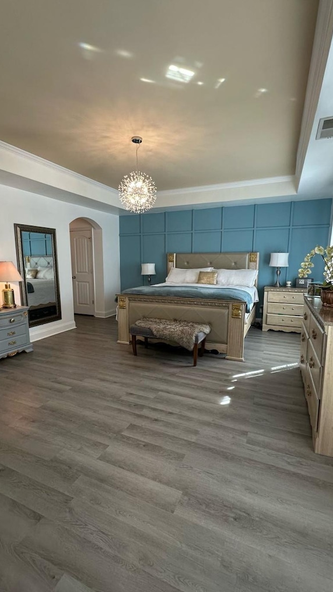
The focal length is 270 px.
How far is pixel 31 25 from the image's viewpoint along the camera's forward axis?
177cm

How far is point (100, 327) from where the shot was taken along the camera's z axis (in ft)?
18.1

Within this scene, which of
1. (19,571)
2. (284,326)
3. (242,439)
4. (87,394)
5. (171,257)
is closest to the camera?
(19,571)

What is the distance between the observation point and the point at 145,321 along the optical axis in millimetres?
3804

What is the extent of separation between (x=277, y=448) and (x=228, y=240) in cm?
457

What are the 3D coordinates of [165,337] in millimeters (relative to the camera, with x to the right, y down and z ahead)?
(-18, 525, 3391)

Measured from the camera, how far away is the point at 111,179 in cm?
497

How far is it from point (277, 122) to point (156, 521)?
3624 millimetres

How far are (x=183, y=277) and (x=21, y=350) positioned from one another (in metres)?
3.29

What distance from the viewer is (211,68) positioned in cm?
216

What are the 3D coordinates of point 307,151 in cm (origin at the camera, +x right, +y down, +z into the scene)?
(151, -154, 299)

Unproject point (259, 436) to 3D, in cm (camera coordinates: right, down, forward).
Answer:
(71, 108, 206)

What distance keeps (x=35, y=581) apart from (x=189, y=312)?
118 inches

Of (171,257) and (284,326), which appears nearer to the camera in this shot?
(284,326)

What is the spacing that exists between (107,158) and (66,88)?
5.17 feet

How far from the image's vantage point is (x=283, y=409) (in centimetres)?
244

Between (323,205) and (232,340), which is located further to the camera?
(323,205)

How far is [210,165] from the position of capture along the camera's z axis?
4.30m

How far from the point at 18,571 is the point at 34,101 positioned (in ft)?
11.0

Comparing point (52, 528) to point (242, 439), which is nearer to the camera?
point (52, 528)

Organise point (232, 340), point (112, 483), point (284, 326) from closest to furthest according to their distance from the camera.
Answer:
point (112, 483)
point (232, 340)
point (284, 326)

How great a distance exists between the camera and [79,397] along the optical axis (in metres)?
2.62

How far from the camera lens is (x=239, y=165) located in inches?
169
